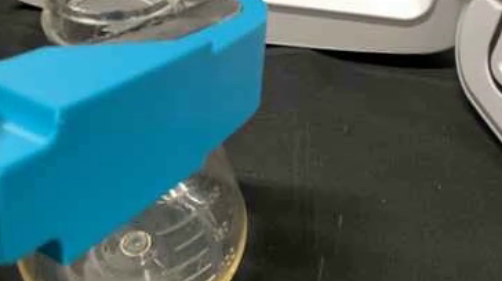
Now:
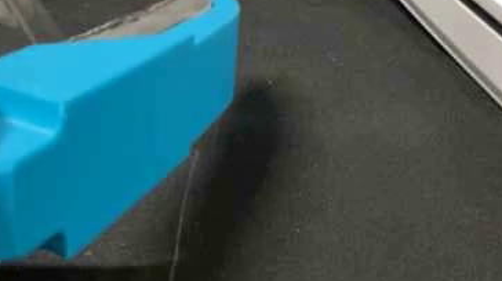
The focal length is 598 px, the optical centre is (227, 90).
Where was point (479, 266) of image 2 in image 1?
out of view
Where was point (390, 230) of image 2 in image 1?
out of view
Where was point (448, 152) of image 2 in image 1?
out of view
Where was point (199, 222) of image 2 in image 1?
out of view
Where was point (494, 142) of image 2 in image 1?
out of view
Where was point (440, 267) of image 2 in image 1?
out of view
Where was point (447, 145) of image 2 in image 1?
out of view
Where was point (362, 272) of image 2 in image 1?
out of view
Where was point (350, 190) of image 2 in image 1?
out of view
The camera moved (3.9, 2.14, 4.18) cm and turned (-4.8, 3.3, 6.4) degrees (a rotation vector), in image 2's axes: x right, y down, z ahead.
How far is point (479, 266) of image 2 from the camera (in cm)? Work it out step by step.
Match in image 1: out of view, so can't triangulate
Depth by eye ≈ 16.3 cm
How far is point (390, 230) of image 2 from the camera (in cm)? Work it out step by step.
Match in image 1: out of view, so can't triangulate
Depth by eye ≈ 17.1 cm
